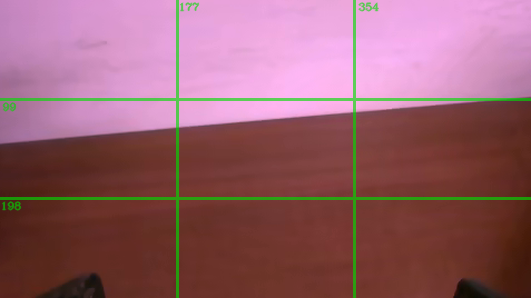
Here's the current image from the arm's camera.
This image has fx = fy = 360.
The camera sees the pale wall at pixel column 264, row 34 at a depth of 484 mm.
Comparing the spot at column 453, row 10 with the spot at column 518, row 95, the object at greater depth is the spot at column 518, row 95.
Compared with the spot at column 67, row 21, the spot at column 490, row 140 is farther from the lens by 138 mm.
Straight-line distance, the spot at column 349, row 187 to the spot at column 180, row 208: 249 mm.
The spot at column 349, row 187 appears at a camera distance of 536 mm.
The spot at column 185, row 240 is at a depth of 493 mm.
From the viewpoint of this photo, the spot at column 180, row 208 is 523 mm away.
